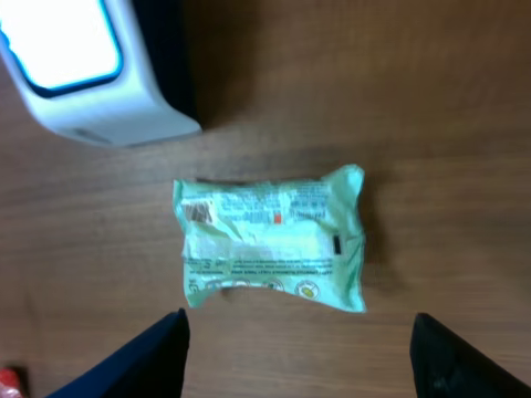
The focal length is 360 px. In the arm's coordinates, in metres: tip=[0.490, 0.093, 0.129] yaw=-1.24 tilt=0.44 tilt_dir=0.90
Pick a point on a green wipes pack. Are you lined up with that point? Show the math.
Green wipes pack: at (274, 236)
Going straight down, the gripper lands at: (347, 253)
Offset right in the picture: about -0.041 m
Offset up in the picture: about 0.008 m
Picture right, in the arm's axes = (cos(yaw), sin(yaw)) = (cos(-1.24), sin(-1.24)) = (0.325, -0.946)
Picture up, in the arm's axes = (-sin(yaw), cos(yaw)) = (0.946, 0.325)
Move = offset right * picture right + offset up * picture up = -0.041 * (0.325, -0.946) + 0.008 * (0.946, 0.325) = (-0.006, 0.041) m
New position = tip + move = (0.490, 0.093) + (-0.006, 0.041) = (0.484, 0.134) m
Length of the move = sqrt((-0.006)^2 + 0.041^2) = 0.041 m
Lined up (within 0.02 m)? 0.041 >= 0.02, so no
